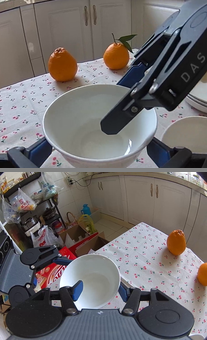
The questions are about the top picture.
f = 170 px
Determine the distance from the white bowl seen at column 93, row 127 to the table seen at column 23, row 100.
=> ~27.2 cm
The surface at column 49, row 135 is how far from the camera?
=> ~13.5 cm
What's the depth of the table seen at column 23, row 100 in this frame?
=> ~38.7 cm
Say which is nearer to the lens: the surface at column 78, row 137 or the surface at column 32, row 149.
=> the surface at column 32, row 149
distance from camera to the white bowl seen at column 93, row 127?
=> ~19.1 cm
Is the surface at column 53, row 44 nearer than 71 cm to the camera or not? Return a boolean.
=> false
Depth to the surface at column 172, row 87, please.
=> ~9.2 cm
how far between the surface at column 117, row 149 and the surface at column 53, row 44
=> ~101.3 cm
